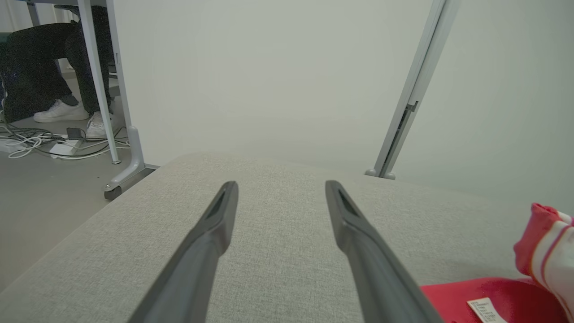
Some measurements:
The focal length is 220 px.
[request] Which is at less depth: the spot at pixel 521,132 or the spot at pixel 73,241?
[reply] The spot at pixel 73,241.
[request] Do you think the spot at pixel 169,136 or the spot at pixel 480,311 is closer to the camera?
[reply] The spot at pixel 480,311.
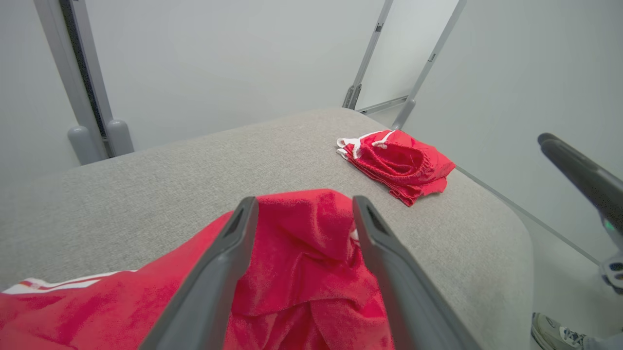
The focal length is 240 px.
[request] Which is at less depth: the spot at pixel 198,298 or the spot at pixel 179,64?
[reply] The spot at pixel 198,298.
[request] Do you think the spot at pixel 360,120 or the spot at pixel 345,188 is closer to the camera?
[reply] The spot at pixel 345,188.
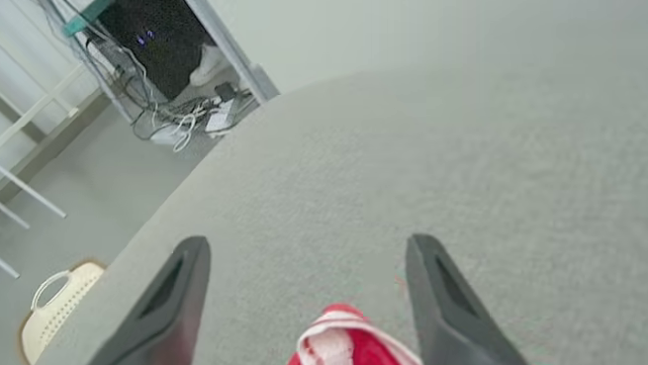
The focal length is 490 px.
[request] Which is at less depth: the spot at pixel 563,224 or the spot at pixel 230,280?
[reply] The spot at pixel 563,224.
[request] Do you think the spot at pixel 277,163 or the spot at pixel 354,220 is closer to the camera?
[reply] The spot at pixel 354,220.
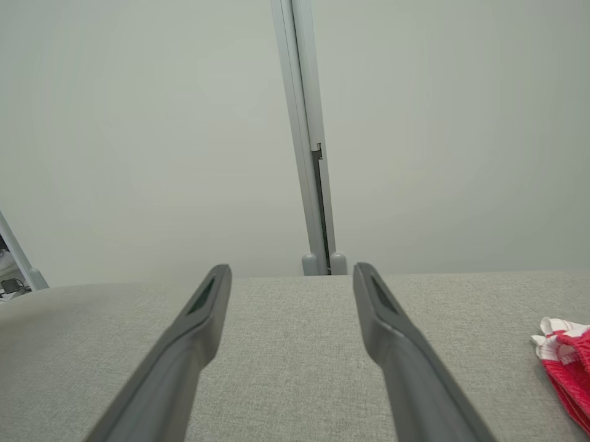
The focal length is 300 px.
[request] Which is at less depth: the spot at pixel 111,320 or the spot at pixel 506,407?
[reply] The spot at pixel 506,407.
